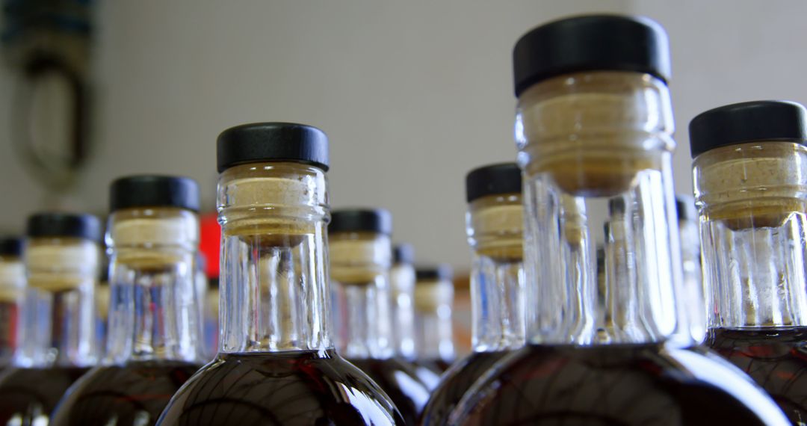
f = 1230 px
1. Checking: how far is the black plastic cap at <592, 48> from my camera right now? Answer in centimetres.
It's 25 cm away.
